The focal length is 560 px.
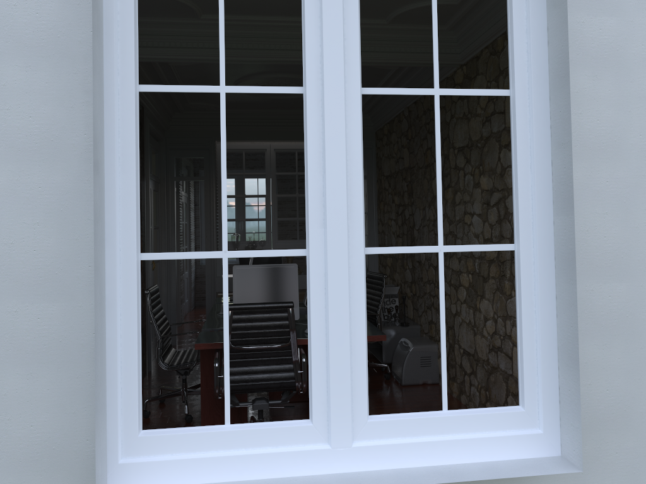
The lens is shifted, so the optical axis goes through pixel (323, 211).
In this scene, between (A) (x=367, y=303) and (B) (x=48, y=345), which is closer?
(B) (x=48, y=345)

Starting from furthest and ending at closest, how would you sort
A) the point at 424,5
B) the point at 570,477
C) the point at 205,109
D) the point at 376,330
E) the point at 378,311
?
the point at 205,109, the point at 378,311, the point at 376,330, the point at 424,5, the point at 570,477

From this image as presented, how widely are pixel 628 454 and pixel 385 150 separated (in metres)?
5.27

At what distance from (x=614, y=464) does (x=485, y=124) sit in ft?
8.43

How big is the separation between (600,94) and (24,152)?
6.84 ft

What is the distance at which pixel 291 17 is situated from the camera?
157 inches

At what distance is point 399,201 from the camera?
21.3 ft

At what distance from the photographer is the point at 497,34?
3.85m

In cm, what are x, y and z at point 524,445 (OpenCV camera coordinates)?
(69, 80, 191)

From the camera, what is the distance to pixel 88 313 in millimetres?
1866

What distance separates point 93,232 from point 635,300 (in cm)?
199

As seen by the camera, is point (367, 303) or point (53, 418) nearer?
point (53, 418)

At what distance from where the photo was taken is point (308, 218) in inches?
72.8

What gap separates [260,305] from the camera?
11.4 feet

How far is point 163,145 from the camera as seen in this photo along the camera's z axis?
714 cm

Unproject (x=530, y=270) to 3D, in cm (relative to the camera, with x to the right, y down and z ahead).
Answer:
(72, 21, 194)

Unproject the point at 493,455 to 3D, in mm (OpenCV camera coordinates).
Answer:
(577, 828, 1890)

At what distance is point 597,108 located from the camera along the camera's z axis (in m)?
2.13

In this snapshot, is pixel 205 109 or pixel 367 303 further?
pixel 205 109

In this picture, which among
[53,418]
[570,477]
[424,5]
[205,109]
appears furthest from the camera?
[205,109]

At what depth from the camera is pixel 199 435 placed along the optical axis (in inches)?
70.2

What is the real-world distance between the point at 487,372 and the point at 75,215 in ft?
10.8

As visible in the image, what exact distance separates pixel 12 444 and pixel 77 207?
0.80 metres
